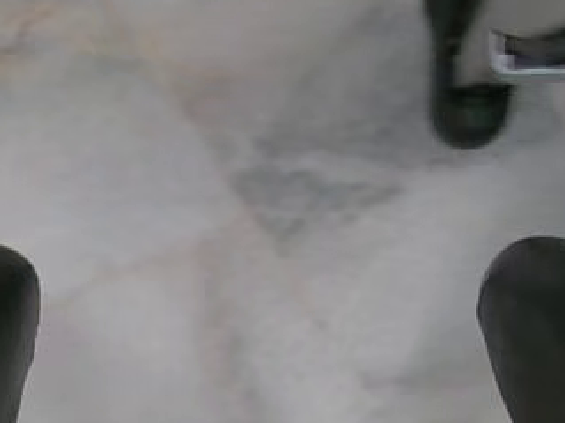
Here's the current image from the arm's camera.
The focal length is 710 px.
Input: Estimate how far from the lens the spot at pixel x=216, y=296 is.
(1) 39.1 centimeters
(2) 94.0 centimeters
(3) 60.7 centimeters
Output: 3
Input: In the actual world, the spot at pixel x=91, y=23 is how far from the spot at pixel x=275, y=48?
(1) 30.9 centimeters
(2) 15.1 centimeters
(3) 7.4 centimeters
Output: 2
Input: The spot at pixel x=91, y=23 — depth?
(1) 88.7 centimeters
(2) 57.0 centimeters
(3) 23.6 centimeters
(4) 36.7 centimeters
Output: 2
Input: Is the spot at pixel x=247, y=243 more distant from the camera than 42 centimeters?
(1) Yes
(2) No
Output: 1
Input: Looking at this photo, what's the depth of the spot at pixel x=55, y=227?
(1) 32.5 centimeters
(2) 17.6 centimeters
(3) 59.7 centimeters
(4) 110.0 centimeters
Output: 3
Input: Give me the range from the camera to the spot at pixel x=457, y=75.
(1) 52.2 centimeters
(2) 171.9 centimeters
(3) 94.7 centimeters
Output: 1
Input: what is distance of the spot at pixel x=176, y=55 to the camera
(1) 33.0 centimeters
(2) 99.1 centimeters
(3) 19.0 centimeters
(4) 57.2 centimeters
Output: 4
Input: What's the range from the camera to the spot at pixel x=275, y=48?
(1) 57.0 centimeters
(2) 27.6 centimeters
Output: 1
